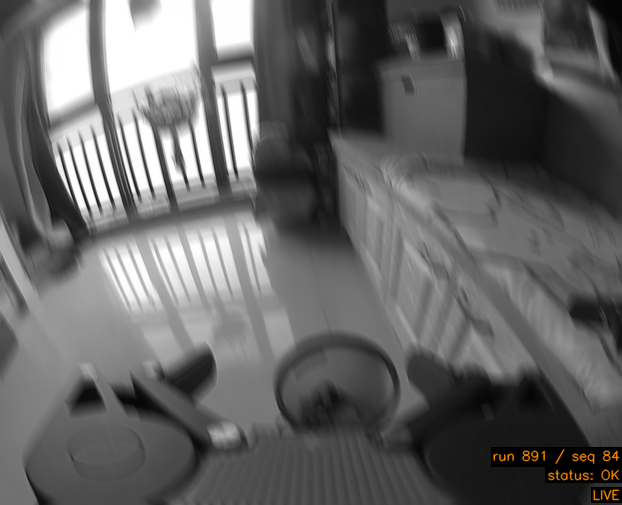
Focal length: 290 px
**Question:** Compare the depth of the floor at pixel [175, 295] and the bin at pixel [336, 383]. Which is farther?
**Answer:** floor

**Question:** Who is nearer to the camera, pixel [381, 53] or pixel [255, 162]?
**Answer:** pixel [381, 53]

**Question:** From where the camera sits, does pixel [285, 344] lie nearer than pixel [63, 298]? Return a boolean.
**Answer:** true

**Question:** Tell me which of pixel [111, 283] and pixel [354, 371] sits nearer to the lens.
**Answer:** pixel [354, 371]

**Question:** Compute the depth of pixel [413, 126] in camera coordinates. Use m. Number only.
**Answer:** 0.905

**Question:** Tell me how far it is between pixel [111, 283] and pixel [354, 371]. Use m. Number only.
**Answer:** 1.440

